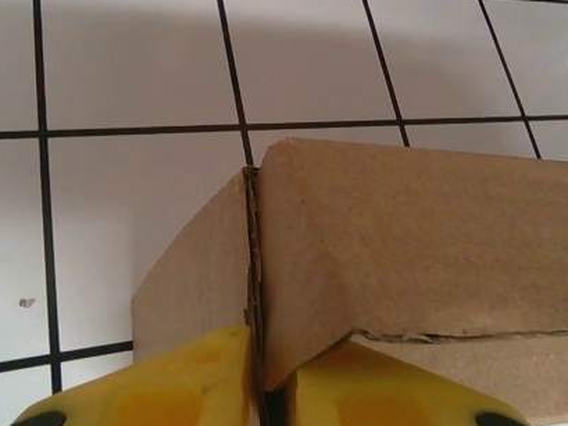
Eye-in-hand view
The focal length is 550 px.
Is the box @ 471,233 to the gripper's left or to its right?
right
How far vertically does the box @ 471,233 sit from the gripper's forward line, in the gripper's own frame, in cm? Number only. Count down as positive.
-1.7
